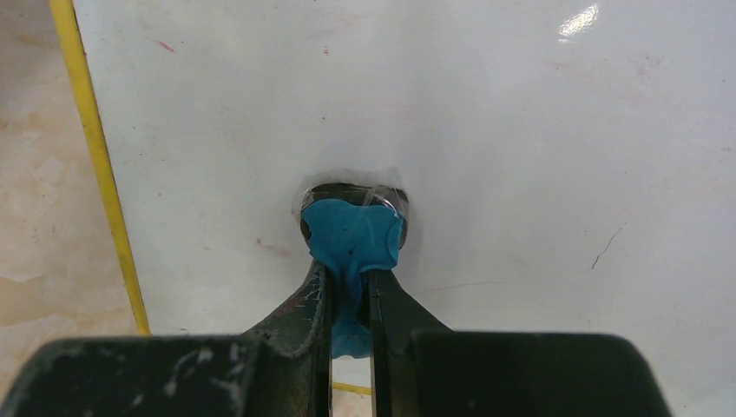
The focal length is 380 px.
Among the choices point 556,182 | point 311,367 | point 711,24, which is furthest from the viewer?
point 556,182

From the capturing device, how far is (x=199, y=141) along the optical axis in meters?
0.12

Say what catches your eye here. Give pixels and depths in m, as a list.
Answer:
- whiteboard (538, 113): 0.112 m

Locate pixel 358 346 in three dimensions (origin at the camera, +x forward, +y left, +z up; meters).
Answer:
(0.127, 0.004, -0.046)

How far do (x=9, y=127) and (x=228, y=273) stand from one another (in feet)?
0.65

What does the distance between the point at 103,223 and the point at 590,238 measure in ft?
0.87

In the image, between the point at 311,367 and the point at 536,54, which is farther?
the point at 536,54

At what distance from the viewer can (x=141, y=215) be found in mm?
142

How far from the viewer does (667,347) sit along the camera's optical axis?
0.586ft

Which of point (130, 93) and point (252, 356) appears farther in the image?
point (130, 93)

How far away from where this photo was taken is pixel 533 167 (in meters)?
0.12

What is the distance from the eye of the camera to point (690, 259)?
0.14 m

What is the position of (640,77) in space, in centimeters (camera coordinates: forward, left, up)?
(10.4, -7.6, 3.7)

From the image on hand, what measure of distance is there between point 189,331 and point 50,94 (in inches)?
7.33

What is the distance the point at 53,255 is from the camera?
0.22m

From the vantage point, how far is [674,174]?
122 mm

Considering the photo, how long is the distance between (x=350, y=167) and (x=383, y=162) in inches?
0.44

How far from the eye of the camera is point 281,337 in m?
0.07
